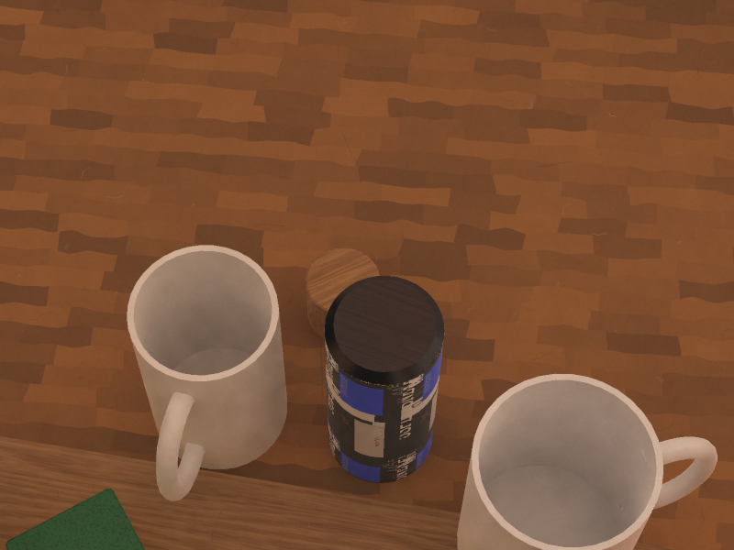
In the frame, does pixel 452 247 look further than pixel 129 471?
Yes

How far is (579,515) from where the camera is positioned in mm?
817

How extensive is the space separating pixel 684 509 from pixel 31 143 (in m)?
0.41

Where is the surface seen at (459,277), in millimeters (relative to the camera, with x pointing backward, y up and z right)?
(-884, -1, 50)

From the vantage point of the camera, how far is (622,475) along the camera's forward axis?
2.557 ft

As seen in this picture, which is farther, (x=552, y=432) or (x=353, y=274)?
(x=353, y=274)

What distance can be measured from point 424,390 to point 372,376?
0.04 m

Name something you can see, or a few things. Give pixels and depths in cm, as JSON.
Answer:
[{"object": "can", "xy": [383, 377], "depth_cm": 71.3}]

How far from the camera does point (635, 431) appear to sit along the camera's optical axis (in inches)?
28.97

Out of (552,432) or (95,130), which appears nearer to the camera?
(552,432)

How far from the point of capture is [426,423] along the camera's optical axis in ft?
2.56

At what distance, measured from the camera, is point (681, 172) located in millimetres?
915

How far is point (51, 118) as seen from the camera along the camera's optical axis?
92.8cm

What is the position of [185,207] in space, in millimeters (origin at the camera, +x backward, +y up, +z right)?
(-902, 37, -99)

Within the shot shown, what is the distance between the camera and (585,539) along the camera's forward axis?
0.81 metres

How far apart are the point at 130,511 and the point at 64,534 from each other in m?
0.05

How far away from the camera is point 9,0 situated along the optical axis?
965 millimetres

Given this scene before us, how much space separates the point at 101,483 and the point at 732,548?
0.32 m
